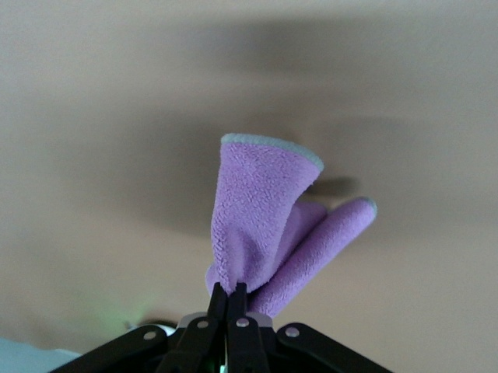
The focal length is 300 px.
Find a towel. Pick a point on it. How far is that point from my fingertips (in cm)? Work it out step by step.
Where the fingertips would meet: pixel (231, 297), depth: about 16.4 cm
Towel: pixel (274, 240), depth: about 16.3 cm
Forward = object depth - fingertip depth = 16.3 - 16.4 = -0.1 cm
Right of the fingertips: about 2.3 cm
Down from the fingertips: about -3.1 cm
Straight-line distance = sqrt(forward^2 + right^2 + down^2) = sqrt((-0.1)^2 + 2.3^2 + (-3.1)^2) = 3.9 cm
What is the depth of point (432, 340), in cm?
33.4
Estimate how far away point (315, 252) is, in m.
0.195
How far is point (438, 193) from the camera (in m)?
0.236
